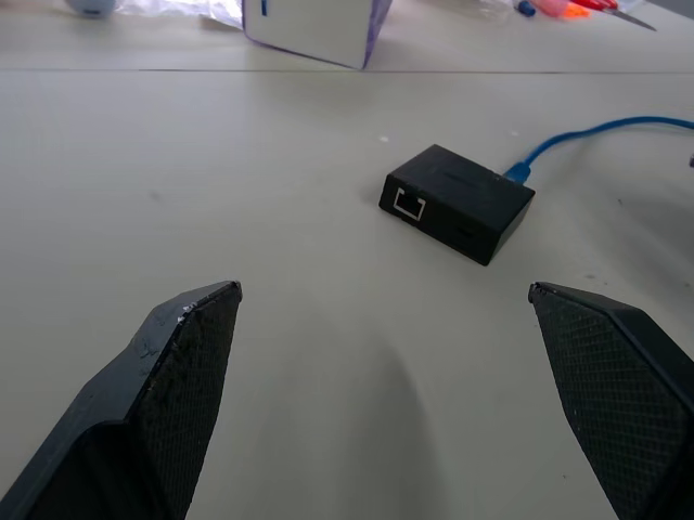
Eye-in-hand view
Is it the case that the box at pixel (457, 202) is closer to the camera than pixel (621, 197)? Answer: Yes.
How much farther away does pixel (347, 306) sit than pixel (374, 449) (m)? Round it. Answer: Around 0.03 m.
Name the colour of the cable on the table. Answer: Blue
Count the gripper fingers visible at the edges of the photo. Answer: Two
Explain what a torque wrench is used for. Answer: A torque wrench is used to tighten bolts or nuts to a specific torque.
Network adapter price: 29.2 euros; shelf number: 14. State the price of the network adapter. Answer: 29.2 euros
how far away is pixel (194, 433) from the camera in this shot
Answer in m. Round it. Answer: Around 0.07 m.
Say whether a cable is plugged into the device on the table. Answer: Yes, it is.
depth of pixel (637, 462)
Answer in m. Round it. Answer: Around 0.06 m.
